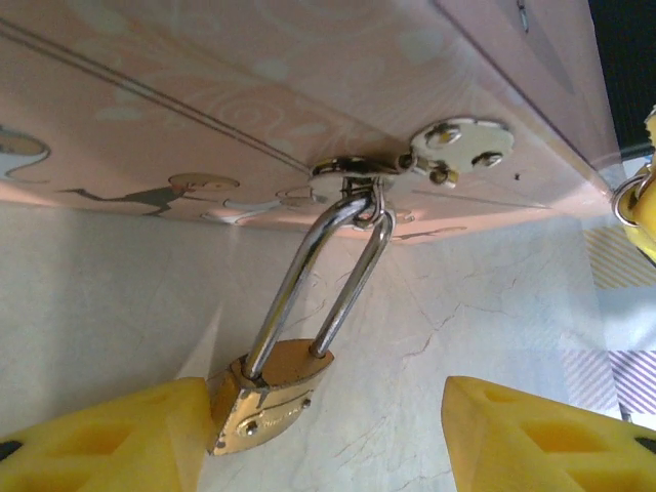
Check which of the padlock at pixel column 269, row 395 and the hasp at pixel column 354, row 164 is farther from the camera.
The padlock.

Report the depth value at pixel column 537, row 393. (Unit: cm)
Around 29.5cm.

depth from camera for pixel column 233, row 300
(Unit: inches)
Around 4.6in.

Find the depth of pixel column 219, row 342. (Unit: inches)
Around 4.4in.

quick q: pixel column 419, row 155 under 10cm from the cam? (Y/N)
Y.

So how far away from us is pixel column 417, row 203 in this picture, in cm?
Around 9.9cm.

